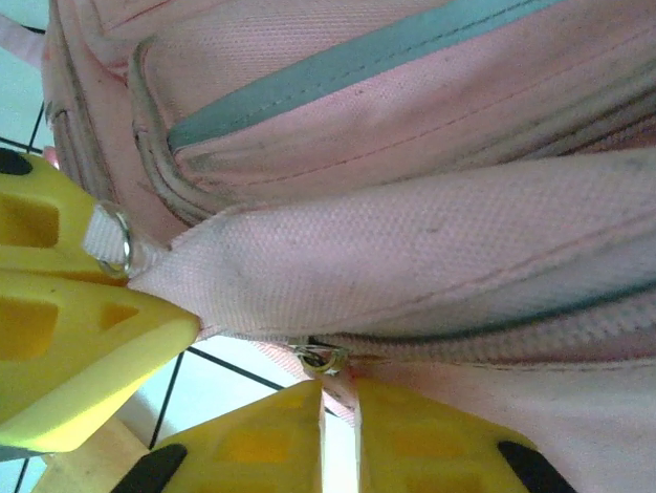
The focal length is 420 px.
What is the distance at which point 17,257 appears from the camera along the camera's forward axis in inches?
2.78

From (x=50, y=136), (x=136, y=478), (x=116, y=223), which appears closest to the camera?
(x=136, y=478)

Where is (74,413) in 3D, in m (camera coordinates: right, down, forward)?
(-0.043, 0.029, 0.070)

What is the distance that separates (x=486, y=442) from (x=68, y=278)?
0.08m

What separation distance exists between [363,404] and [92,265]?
5.6 centimetres

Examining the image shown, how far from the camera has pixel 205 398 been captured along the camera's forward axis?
0.28 meters

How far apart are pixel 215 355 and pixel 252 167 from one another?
209 mm

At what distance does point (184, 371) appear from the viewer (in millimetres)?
287

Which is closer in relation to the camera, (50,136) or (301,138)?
(301,138)

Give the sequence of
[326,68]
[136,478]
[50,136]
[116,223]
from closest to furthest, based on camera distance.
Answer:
[136,478] → [116,223] → [326,68] → [50,136]

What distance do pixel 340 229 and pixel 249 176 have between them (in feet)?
0.17

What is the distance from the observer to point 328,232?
6.1 centimetres

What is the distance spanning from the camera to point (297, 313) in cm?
6.8

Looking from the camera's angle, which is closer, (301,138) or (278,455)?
(278,455)

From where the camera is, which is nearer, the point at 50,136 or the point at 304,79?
the point at 304,79

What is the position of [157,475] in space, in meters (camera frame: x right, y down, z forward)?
(-0.024, 0.032, 0.057)

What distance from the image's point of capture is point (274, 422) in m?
0.07

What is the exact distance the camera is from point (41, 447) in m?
0.07

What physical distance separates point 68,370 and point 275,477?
0.126 ft

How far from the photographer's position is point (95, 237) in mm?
74

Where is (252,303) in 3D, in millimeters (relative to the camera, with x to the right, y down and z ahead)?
(-13, 10, 69)

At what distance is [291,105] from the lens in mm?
102

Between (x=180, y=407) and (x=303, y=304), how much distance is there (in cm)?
26.0
